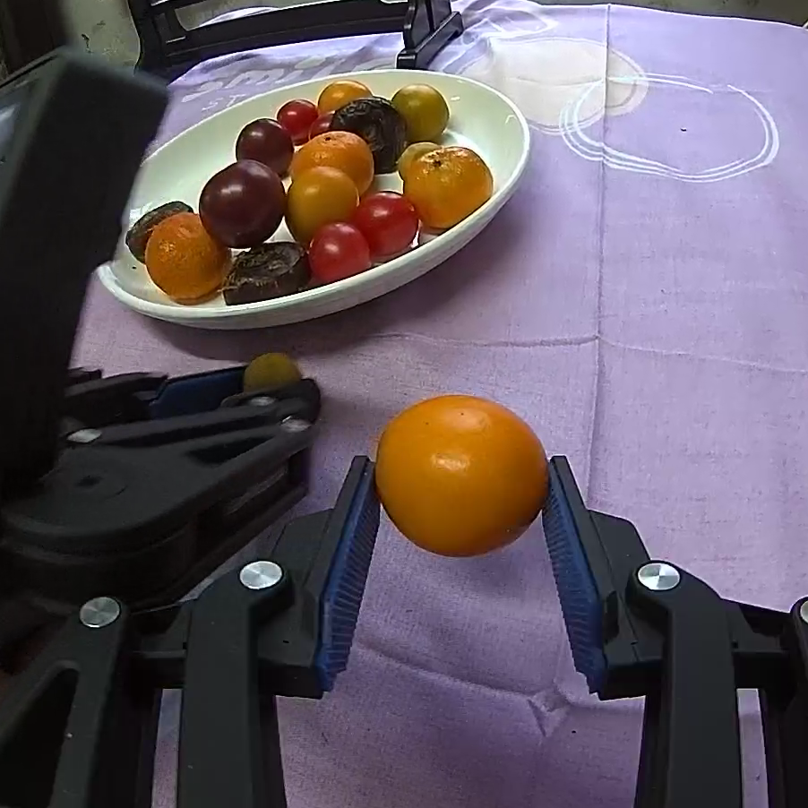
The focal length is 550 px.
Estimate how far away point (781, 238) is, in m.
0.24
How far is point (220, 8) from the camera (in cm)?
109.7
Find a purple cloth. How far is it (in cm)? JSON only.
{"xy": [773, 305], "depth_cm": 21.4}
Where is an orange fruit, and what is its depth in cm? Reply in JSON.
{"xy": [461, 473], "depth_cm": 10.5}
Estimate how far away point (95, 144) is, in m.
0.08
